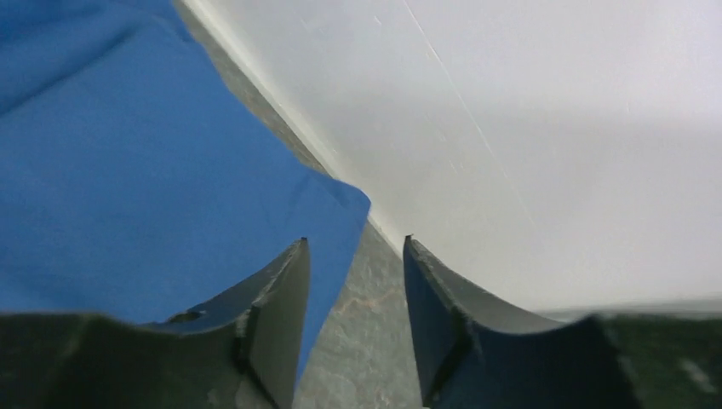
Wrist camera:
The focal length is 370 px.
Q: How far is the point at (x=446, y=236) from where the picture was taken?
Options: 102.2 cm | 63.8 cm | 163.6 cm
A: 63.8 cm
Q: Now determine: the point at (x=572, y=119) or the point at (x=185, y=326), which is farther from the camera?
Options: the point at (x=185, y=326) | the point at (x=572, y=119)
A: the point at (x=572, y=119)
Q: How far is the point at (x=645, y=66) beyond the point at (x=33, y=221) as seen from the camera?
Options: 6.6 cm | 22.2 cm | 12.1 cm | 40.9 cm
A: 12.1 cm
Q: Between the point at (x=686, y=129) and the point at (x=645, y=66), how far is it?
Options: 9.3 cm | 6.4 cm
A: 9.3 cm
